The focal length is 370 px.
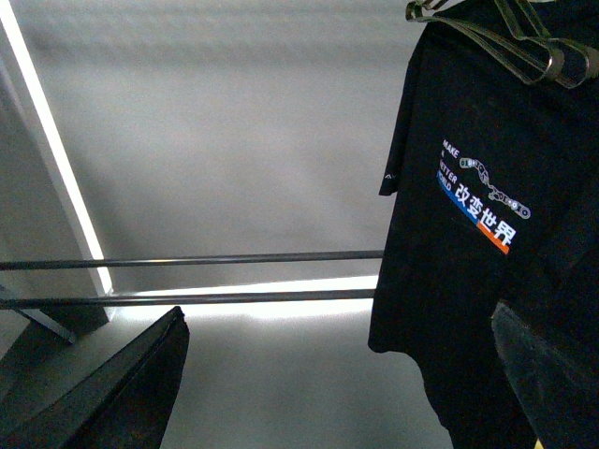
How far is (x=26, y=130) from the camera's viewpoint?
48.62 inches

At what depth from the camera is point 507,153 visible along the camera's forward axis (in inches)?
19.08

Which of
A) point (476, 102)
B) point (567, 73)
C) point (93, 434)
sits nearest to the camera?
point (93, 434)

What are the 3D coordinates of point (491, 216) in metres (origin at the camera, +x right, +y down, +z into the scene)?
(0.278, -0.018, 0.536)

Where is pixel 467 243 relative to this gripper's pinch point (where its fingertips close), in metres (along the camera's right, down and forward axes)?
(0.266, 0.001, 0.507)

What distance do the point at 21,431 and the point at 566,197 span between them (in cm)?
48.1

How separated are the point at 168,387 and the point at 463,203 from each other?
0.58 m

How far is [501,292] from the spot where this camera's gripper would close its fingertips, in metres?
0.53

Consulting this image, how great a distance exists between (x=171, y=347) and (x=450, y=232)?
24.67 inches

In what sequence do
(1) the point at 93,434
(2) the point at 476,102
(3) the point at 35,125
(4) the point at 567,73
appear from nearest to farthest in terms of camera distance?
(1) the point at 93,434, (4) the point at 567,73, (2) the point at 476,102, (3) the point at 35,125

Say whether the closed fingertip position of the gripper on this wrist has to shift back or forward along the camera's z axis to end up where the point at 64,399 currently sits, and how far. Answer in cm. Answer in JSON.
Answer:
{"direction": "back", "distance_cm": 3.3}

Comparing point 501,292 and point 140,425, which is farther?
point 501,292

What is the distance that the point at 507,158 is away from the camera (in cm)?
48.6

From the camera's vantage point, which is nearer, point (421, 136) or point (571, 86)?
point (571, 86)

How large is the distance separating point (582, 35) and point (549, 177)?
148 mm

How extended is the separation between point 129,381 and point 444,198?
2.106ft

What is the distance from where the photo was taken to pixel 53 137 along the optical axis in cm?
131.7

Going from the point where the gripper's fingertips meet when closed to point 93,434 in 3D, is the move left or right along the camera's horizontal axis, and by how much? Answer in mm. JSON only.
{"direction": "left", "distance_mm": 43}

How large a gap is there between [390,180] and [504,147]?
252 mm

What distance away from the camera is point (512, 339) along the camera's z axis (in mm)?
90

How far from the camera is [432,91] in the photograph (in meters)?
0.60

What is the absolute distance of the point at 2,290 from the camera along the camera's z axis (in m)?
1.33

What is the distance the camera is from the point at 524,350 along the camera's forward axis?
0.09 metres

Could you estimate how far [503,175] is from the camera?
499 mm

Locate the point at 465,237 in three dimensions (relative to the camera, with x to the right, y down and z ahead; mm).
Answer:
(271, 13, 607)

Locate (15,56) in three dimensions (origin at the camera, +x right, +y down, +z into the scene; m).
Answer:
(-0.888, -0.540, 1.154)

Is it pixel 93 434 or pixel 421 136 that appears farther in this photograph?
pixel 421 136
